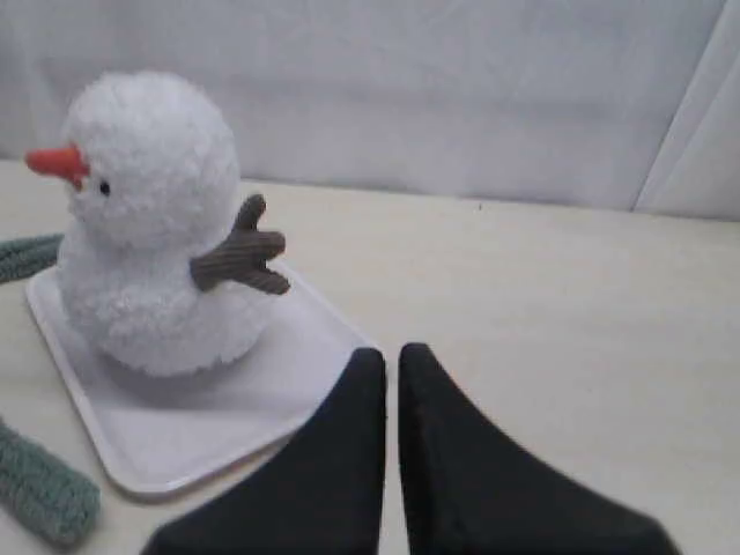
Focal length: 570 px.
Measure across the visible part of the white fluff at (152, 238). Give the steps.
Real size ≈ 18.1 cm
Edge pixels: (111, 74), (186, 372)
Size in the image = √((186 - 111)² + (372 - 74)²) = 307 px
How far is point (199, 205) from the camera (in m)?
0.317
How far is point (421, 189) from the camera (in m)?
0.732
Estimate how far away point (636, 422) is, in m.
0.412
